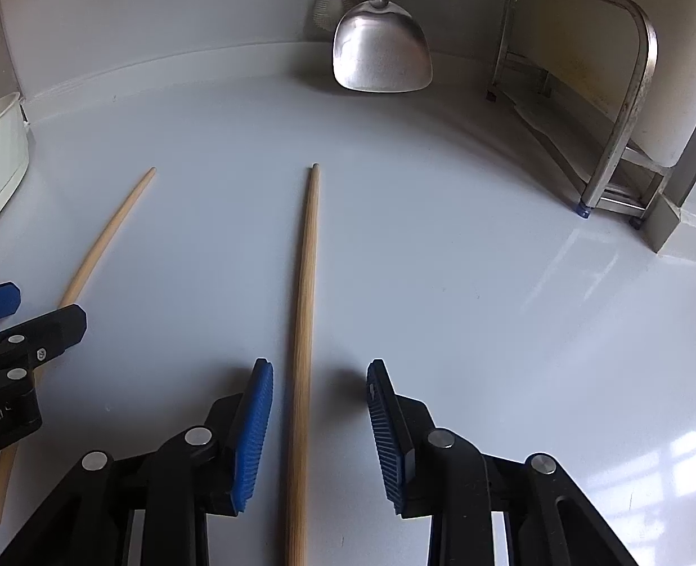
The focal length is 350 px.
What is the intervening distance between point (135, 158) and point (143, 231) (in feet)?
0.330

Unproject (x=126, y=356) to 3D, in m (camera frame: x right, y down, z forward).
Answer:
(-0.093, 0.031, 0.123)

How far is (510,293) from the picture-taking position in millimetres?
159

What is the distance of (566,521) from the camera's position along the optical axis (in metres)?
0.050

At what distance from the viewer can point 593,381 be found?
12.9 centimetres

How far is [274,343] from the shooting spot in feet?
0.441

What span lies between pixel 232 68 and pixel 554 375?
420 mm

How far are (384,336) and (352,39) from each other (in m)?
0.269

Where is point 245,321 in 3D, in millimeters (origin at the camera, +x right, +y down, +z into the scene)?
(-43, 16, 140)

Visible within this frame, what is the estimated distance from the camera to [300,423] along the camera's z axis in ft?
0.376

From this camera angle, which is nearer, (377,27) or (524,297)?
(524,297)

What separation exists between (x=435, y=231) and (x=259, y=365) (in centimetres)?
11.9

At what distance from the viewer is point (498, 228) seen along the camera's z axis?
0.190 metres

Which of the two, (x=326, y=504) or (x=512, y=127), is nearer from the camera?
(x=326, y=504)

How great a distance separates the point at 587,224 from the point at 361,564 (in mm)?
245

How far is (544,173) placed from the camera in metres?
0.242

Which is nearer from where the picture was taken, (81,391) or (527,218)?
(81,391)

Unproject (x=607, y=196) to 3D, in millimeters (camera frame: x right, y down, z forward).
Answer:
(194, -65, 197)

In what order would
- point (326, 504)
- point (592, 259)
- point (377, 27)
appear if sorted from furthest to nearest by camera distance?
point (377, 27)
point (592, 259)
point (326, 504)

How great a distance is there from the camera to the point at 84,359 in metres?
0.119

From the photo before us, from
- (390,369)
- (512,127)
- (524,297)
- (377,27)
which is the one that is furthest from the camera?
(512,127)

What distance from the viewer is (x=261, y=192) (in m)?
0.196

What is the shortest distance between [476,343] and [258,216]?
128 millimetres
